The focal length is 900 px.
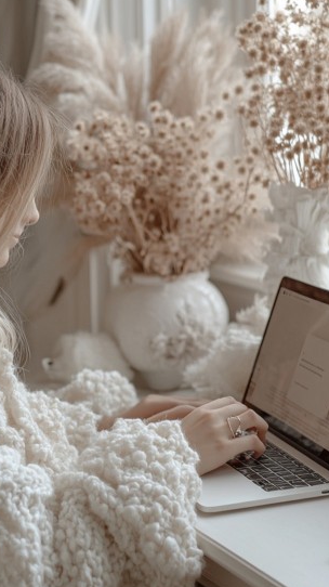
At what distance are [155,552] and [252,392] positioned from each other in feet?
1.34

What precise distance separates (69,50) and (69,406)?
73cm

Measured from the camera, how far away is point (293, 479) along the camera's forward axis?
42.3 inches

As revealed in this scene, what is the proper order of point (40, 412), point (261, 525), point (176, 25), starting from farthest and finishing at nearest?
point (176, 25) > point (40, 412) > point (261, 525)

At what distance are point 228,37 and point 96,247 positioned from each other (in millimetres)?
475

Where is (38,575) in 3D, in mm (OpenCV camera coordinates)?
(-122, 272, 876)

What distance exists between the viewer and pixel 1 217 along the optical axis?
3.42 ft

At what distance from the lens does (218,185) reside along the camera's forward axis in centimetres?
150

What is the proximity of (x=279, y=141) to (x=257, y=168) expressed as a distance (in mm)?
253

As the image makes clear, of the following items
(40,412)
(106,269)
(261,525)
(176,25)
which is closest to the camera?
(261,525)

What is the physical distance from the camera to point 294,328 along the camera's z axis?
122cm

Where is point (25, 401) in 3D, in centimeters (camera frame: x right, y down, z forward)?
(-17, 13, 111)

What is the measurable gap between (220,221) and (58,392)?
0.41m

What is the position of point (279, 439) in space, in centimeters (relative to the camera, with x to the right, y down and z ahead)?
(15, 19, 120)

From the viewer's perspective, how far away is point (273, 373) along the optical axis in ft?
4.07

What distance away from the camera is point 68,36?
1.64 meters

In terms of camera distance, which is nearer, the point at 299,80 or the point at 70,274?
the point at 299,80

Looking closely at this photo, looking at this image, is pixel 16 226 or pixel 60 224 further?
pixel 60 224

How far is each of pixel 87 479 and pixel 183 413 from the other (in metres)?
0.26

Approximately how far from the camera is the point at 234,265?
6.04 ft

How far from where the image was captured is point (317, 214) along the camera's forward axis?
131cm

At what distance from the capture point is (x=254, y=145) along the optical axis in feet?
4.63

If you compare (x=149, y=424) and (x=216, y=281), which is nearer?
(x=149, y=424)
